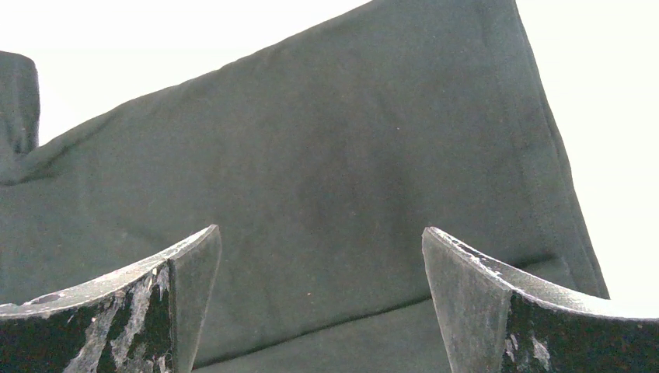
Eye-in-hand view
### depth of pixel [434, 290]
134 millimetres

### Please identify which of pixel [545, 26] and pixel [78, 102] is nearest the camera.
pixel [545, 26]

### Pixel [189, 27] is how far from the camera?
282 millimetres

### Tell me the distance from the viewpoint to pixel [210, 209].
268 millimetres

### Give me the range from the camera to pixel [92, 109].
302 millimetres

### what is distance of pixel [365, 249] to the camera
237 millimetres

